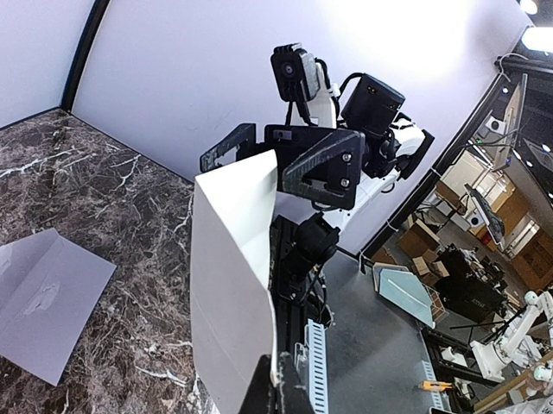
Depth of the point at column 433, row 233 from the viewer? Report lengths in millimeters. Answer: 3468 millimeters.
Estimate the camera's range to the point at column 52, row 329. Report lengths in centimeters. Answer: I'd say 28.3 centimeters.
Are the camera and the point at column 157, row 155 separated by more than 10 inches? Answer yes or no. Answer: Yes
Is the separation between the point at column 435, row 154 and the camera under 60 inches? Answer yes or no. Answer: Yes
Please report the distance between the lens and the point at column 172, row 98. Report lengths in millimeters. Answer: 703 millimeters.
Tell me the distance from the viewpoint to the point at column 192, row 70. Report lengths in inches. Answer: Maybe 26.3 inches.
